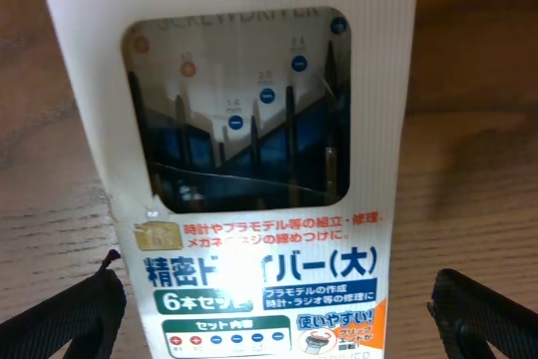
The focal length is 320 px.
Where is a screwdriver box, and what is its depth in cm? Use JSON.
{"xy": [241, 93], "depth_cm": 7.6}
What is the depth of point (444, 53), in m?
0.090
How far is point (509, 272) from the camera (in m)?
0.119
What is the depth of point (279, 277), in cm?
8.8
